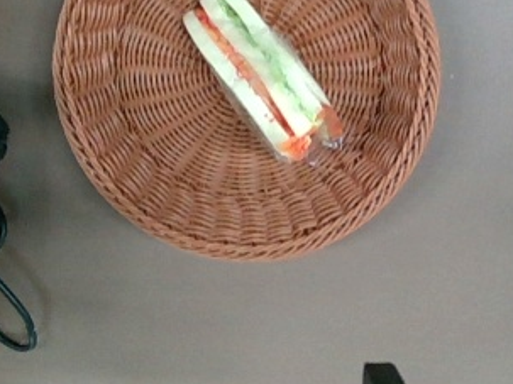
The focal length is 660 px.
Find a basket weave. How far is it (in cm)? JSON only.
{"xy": [156, 134], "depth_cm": 56.0}
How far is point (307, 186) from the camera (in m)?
0.562
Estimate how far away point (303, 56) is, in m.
0.530
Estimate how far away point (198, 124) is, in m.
0.556
